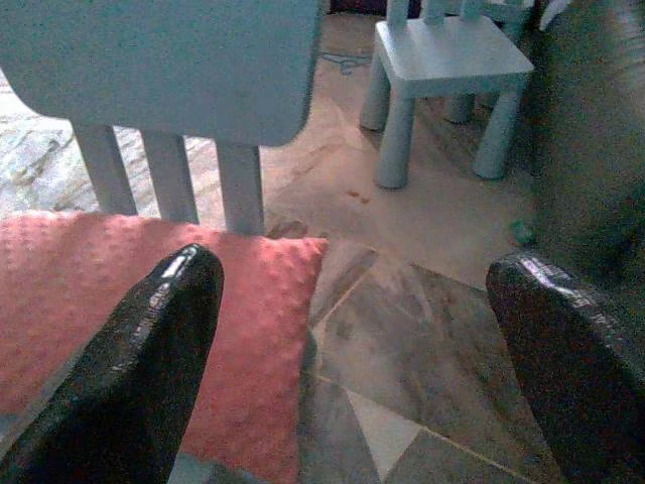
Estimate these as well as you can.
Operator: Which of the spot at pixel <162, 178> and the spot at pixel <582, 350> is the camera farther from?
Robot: spot at pixel <162, 178>
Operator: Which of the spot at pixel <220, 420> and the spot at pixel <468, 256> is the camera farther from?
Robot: spot at pixel <468, 256>
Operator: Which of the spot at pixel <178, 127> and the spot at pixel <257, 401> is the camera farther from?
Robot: spot at pixel <178, 127>
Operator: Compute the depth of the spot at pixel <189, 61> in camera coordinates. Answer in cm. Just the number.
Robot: 39.3
